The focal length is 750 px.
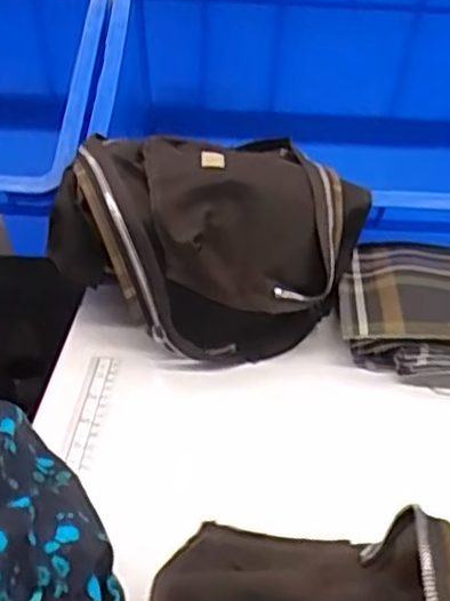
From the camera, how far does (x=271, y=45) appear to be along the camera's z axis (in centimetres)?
88.0

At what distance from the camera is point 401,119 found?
96.2cm

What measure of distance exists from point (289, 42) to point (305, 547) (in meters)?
0.653

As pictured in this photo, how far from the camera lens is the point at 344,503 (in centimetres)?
52.6

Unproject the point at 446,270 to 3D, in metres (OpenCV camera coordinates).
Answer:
(0.181, -0.025, 0.613)

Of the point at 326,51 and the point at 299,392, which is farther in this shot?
the point at 326,51

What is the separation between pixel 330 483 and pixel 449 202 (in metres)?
0.263

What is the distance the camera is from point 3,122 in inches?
35.57

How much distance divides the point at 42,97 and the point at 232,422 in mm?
524

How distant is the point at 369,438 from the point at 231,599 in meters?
0.231

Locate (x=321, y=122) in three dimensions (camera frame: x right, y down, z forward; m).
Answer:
(0.123, -0.225, 0.960)

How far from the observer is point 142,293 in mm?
532

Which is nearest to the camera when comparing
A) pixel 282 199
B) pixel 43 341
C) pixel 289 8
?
pixel 282 199

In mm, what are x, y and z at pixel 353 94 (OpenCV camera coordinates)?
(159, -254, 933)

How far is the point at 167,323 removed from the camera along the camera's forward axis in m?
0.526

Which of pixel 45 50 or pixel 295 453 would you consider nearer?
pixel 295 453

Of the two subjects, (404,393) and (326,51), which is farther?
(326,51)

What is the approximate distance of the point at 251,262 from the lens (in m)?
0.549

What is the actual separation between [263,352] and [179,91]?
18.77 inches

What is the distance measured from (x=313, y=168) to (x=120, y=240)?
18.6 centimetres

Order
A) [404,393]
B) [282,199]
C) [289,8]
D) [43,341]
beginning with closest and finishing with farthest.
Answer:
1. [404,393]
2. [282,199]
3. [43,341]
4. [289,8]

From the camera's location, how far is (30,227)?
655 millimetres

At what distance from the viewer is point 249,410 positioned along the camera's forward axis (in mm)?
534
